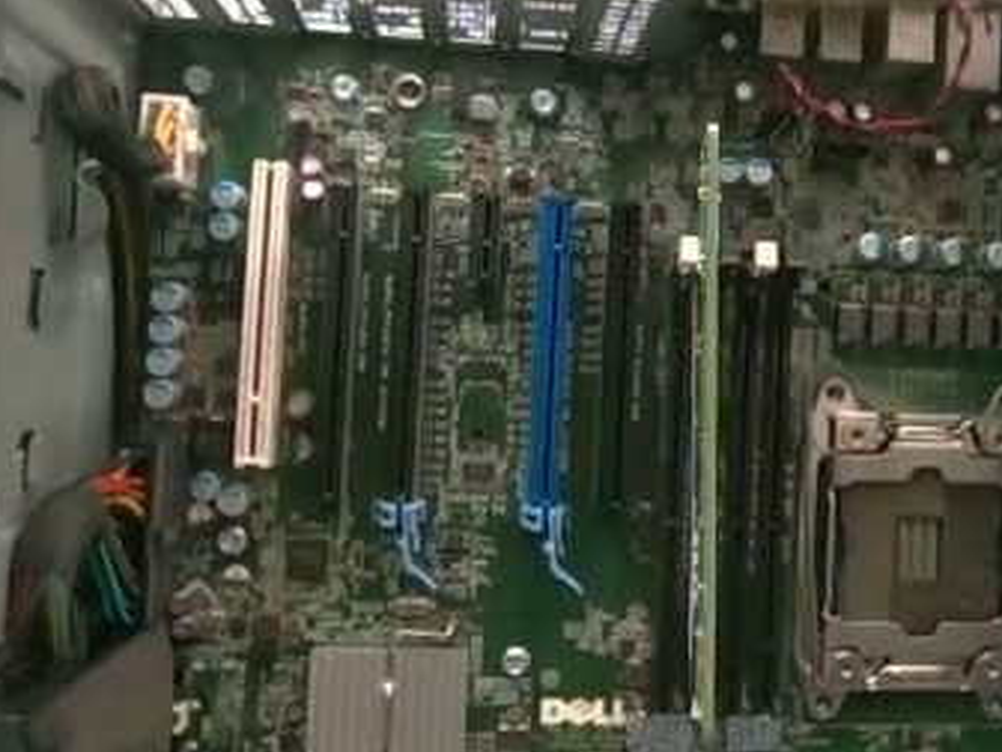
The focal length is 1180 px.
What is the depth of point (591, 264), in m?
0.353
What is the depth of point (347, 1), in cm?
31.1
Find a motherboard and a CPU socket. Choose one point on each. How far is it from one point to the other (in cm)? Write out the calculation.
Motherboard: pixel (600, 398), depth ≈ 35.0 cm
CPU socket: pixel (919, 592), depth ≈ 35.9 cm
Offset in the image plane ≈ 11.4 cm
Depth offset = 35.9 − 35.0 = 0.9 cm
Total distance = √(offset in the image plane² + depth offset²) = √(11.4² + 0.9²) = 11.4 cm
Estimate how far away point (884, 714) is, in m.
0.358
